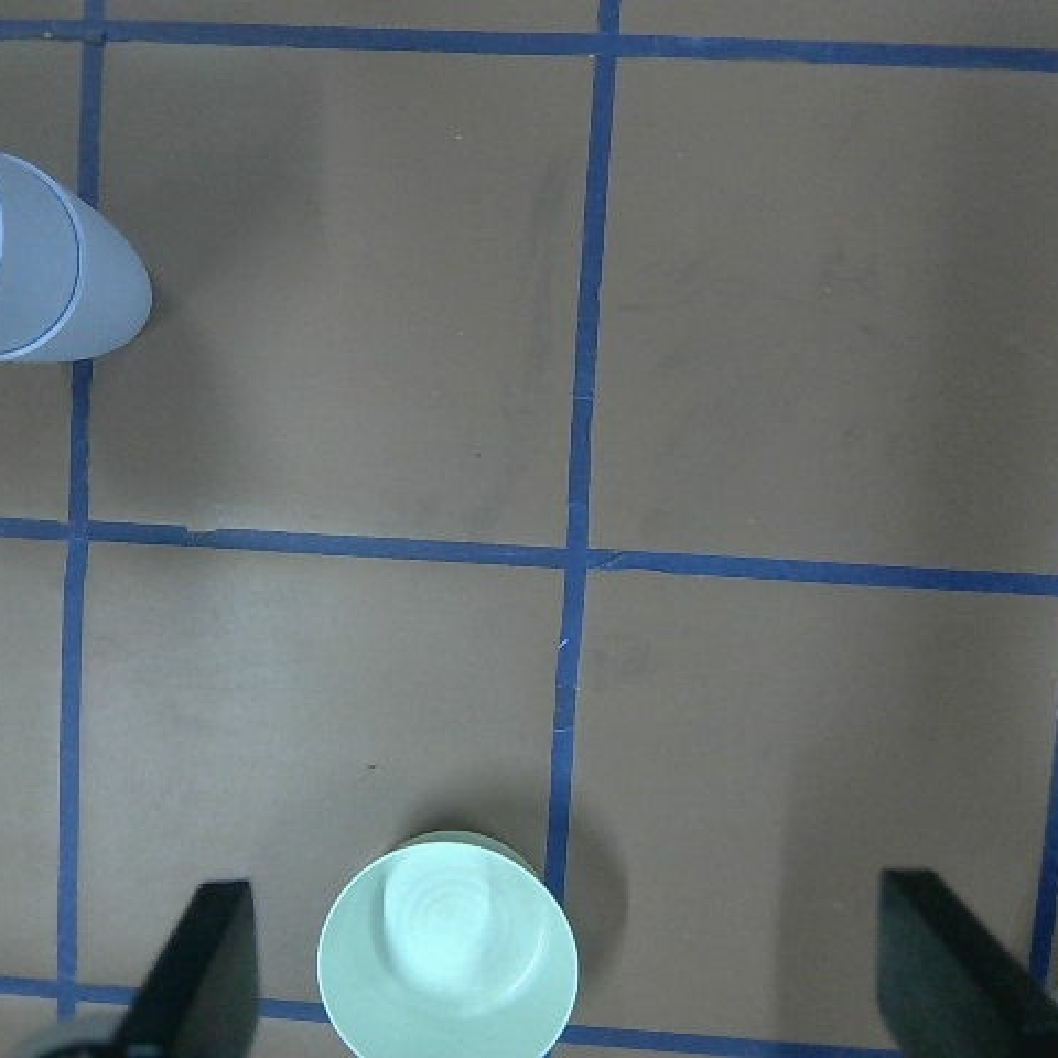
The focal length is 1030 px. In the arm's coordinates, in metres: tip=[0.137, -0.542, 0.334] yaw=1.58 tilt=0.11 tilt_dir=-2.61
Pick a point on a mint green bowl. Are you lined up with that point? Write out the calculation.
Mint green bowl: pixel (448, 953)
Going straight down, the gripper lands at: (551, 637)
Offset right in the image: about -0.054 m
Offset up in the image: about -0.158 m
Image right, in the arm's axes = (cos(yaw), sin(yaw)) = (cos(1.58), sin(1.58)) = (-0.009, 1.000)
Image up, in the arm's axes = (-sin(yaw), cos(yaw)) = (-1.000, -0.009)
Move = offset right * image right + offset up * image up = -0.054 * (-0.009, 1.000) + (-0.158) * (-1.000, -0.009) = (0.158, -0.053) m
New position = tip + move = (0.137, -0.542) + (0.158, -0.053) = (0.295, -0.595) m
Distance to move = sqrt(0.158^2 + (-0.053)^2) = 0.167 m
Lined up (within 0.02 m)? 0.167 >= 0.02, so no
